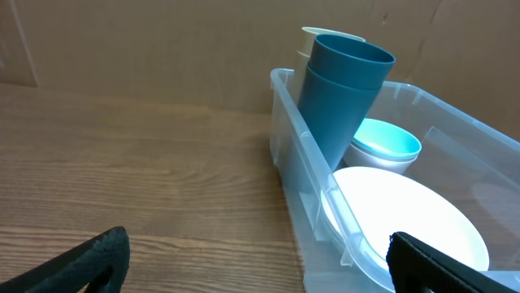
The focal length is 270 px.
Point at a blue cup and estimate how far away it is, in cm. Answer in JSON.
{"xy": [351, 62], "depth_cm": 25.5}
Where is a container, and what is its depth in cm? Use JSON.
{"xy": [466, 165], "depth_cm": 37.0}
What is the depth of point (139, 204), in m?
0.324
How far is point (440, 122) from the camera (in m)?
0.413
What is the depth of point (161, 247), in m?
0.278
